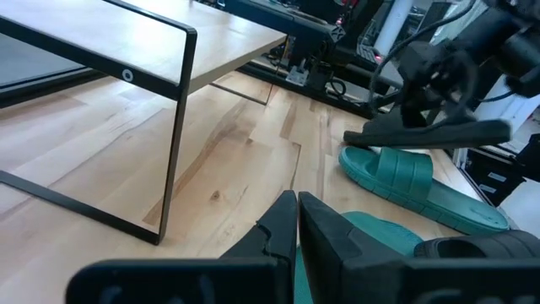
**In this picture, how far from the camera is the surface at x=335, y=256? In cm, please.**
6.1 cm

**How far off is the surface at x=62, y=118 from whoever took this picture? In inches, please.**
13.8 in

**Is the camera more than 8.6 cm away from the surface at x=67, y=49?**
Yes

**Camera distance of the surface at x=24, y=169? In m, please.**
0.271 m

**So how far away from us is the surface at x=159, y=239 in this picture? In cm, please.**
24.4 cm

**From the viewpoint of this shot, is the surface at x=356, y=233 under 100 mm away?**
Yes

